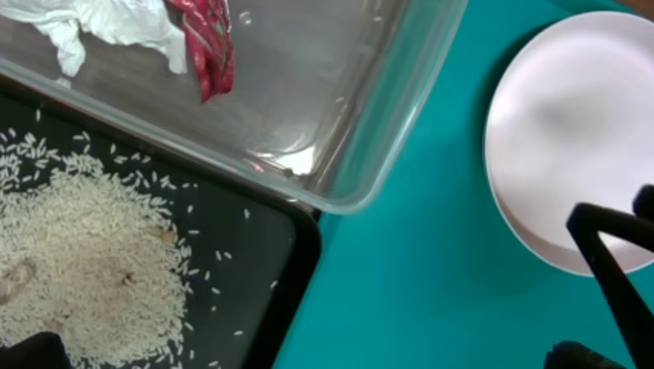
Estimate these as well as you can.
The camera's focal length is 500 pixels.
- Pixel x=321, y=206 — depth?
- roughly 23.9 cm
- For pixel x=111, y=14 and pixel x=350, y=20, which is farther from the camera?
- pixel x=350, y=20
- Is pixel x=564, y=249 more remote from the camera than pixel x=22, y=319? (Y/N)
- Y
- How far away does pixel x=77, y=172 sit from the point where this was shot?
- roughly 30.9 cm
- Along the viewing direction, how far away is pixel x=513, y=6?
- roughly 36.0 cm
